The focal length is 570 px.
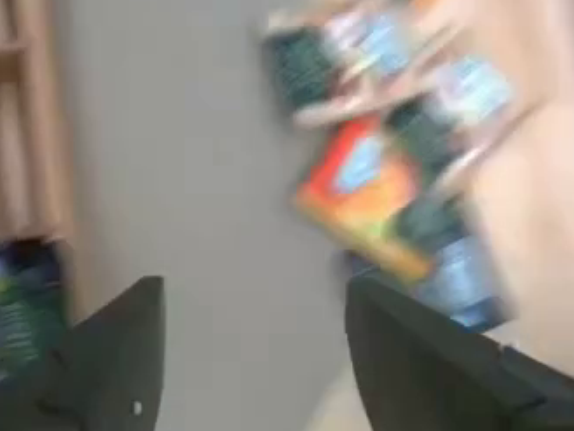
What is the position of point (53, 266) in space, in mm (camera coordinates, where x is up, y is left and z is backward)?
(-20, 91, -210)

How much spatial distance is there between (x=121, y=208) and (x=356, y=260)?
0.12 m

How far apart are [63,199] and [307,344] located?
0.449 ft

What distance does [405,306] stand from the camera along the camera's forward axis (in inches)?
3.70

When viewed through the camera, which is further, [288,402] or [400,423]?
[288,402]

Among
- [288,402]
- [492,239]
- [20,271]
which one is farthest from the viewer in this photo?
[492,239]

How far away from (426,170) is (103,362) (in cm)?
25.5

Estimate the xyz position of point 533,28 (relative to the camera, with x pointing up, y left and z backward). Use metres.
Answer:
(0.104, -0.135, -0.331)

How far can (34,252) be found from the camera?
211mm

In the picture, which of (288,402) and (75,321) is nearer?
(75,321)

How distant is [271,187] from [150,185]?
6.0 cm

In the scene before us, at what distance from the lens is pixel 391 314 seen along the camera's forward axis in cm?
9.0

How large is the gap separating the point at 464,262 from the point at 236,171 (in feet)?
0.41

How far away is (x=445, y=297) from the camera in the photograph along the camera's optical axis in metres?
0.30

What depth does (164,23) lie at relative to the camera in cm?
27.9

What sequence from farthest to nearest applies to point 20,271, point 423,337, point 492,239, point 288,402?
1. point 492,239
2. point 288,402
3. point 20,271
4. point 423,337

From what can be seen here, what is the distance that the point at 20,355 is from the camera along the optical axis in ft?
0.66

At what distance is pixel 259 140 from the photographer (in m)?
0.28

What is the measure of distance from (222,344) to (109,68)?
0.15 metres

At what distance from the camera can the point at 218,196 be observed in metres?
0.28

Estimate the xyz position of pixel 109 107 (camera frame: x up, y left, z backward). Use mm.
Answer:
(53, 88, -268)

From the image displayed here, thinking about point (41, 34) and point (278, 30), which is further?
point (278, 30)

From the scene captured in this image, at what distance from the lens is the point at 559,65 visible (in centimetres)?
33.4
